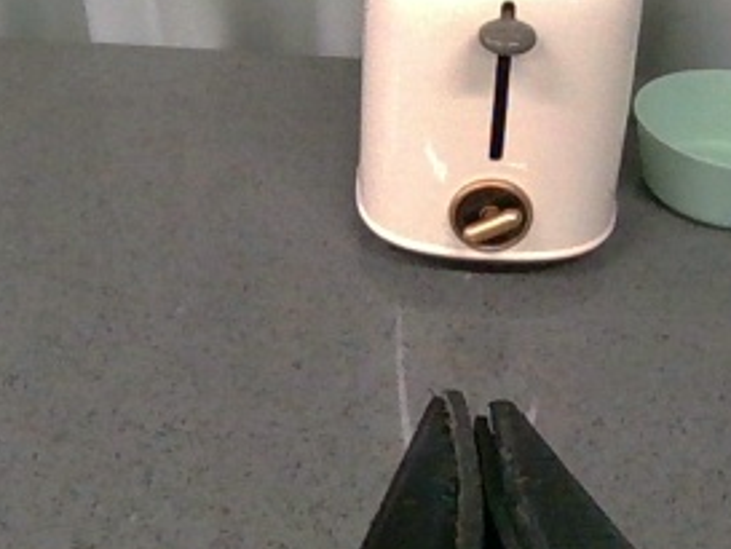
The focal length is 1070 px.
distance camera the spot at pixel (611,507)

419 mm

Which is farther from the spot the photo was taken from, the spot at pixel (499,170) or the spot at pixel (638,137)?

The spot at pixel (638,137)

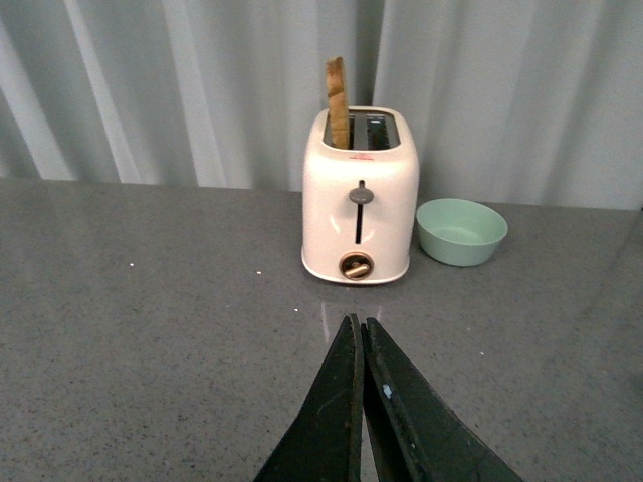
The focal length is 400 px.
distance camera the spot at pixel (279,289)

493 mm

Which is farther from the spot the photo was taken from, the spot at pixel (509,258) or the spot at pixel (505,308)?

The spot at pixel (509,258)

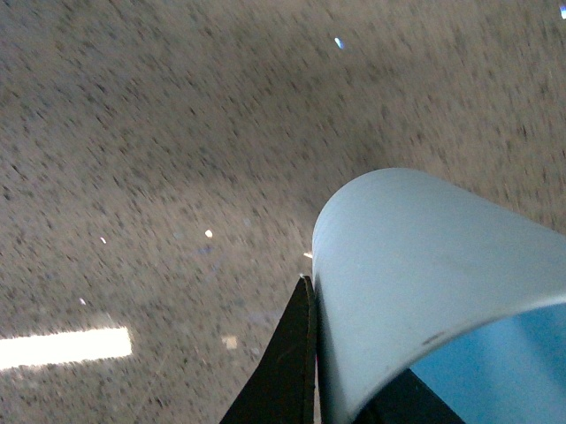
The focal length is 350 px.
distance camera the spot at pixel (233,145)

169 mm

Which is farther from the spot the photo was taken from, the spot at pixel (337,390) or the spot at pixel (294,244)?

The spot at pixel (294,244)

